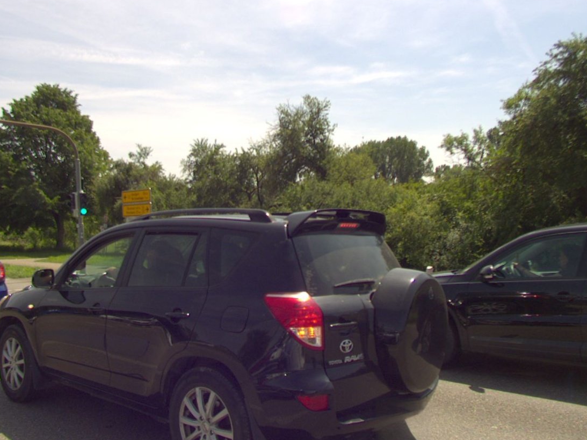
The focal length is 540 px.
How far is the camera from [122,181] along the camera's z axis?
36.5 metres

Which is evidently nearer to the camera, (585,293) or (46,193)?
(585,293)

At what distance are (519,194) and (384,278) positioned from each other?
1603cm

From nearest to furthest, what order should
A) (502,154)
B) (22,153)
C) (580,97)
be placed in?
(580,97) → (502,154) → (22,153)

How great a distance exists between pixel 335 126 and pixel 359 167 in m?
2.24

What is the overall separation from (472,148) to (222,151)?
1575 centimetres

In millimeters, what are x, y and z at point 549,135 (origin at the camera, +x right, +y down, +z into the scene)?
(7189, -2323, 16397)

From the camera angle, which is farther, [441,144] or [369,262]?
[441,144]

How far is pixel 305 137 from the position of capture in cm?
2514

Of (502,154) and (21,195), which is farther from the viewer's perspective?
(21,195)

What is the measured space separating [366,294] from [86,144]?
46867mm

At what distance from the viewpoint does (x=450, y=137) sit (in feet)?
66.5

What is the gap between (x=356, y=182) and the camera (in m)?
24.5

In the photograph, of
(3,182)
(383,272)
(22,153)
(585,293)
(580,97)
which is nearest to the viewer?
(383,272)

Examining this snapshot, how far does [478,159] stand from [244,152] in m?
11.8

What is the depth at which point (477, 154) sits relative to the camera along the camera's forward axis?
780 inches

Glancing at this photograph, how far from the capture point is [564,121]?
15352mm

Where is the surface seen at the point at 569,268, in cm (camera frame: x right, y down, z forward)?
(267, 47, 564)

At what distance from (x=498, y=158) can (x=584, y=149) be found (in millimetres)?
4475

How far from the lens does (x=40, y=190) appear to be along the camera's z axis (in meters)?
43.1

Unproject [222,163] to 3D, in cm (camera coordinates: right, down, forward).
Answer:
(-428, -326, 3146)

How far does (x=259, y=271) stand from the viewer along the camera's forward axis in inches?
125

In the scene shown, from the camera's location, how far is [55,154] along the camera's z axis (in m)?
46.4
